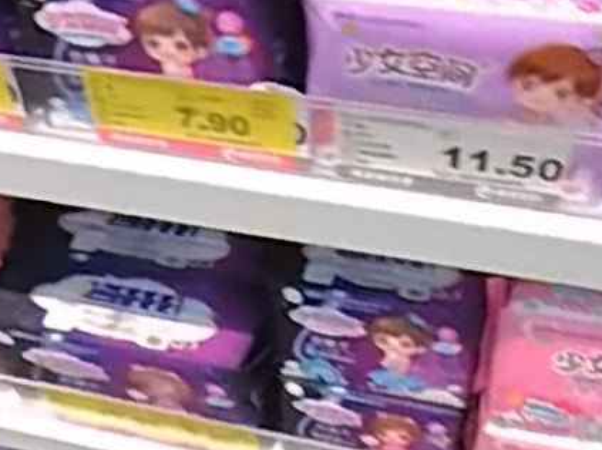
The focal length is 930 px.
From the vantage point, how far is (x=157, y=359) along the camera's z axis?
51.6cm

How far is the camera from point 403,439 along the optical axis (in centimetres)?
52.5

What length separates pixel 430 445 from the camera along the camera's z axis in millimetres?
522

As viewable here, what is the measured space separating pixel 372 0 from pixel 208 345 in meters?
0.248

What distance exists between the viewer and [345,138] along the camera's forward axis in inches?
14.66

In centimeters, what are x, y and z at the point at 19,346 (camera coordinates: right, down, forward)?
(-16.6, 7.2, 54.3)

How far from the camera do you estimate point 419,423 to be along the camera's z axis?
0.512 meters

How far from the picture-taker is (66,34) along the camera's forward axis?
1.217 ft

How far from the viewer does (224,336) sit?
0.510 meters

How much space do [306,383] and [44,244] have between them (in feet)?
0.607

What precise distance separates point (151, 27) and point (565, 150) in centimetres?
16.5

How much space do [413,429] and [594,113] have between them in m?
0.244

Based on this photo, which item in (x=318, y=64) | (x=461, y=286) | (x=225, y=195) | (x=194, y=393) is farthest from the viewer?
(x=194, y=393)

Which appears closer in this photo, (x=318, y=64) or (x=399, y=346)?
(x=318, y=64)

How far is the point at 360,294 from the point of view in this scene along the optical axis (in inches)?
18.20

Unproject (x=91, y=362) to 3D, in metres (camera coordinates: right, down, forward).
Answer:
(-0.121, 0.079, 0.534)

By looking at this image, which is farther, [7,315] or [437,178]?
[7,315]

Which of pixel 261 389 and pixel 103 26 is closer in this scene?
pixel 103 26

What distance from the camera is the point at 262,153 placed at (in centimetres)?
39.0

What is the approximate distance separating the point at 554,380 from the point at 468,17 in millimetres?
205

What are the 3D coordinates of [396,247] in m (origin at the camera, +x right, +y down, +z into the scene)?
(0.042, 0.010, 0.408)

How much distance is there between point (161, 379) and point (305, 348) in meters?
0.089

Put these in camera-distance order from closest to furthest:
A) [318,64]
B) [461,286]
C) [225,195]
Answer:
[318,64]
[225,195]
[461,286]
